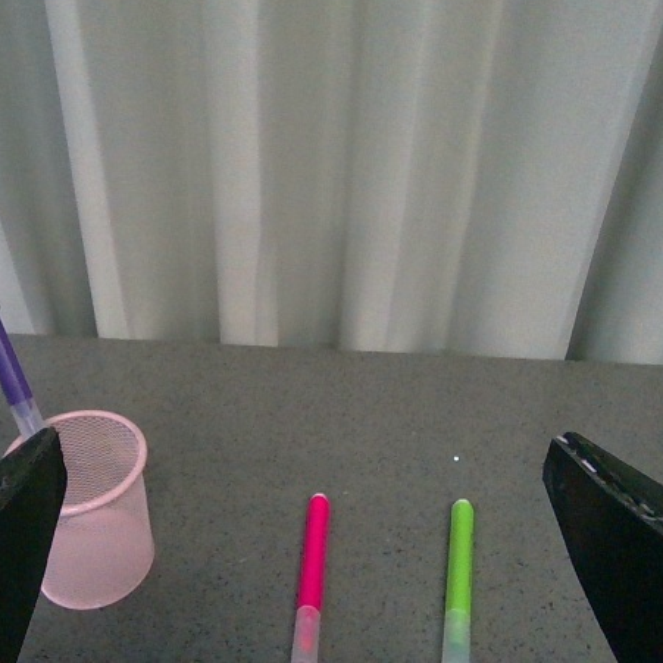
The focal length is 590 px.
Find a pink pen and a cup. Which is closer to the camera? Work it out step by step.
Pink pen: at (316, 516), depth ≈ 43.2 cm
Cup: at (102, 556), depth ≈ 34.8 cm
Comparison: 34.8 < 43.2
Closer: cup
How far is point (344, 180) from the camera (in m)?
0.595
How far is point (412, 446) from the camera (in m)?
0.508
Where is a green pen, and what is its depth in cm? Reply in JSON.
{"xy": [460, 516], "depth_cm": 42.5}
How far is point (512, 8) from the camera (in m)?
0.489
